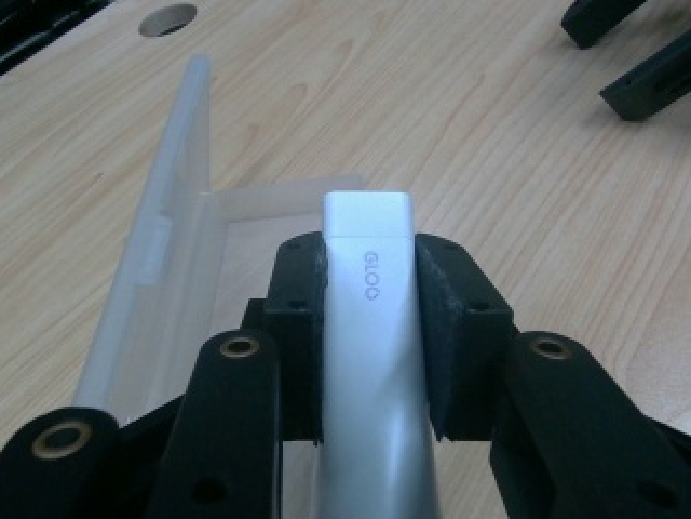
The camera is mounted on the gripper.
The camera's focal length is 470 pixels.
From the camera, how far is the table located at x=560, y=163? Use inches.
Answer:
It's 8.5 in away.
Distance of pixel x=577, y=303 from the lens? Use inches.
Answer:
Depth: 7.0 in.
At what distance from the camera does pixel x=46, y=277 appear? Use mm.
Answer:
The camera is 231 mm from pixel x=46, y=277.
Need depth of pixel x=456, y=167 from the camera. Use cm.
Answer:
Somewhere near 22.6 cm.
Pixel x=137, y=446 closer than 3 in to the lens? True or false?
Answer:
true
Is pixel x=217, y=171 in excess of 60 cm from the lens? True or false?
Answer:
false
